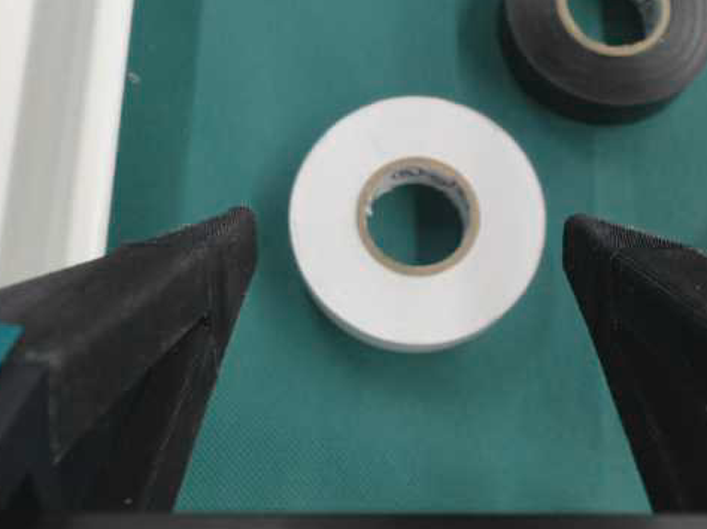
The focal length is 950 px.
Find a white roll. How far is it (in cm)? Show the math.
Pixel: (398, 140)
Edge pixels: (304, 279), (532, 165)
Size in pixels = √((532 − 304)² + (279 − 165)²) = 255 px
Actual size ≈ 7.6 cm
Depth = focal length × actual size ÷ size in pixels = 950 × 7.6 ÷ 255 = 28.3 cm
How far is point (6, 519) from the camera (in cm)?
8.7
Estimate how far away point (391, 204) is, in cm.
29.6
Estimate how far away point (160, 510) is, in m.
0.126
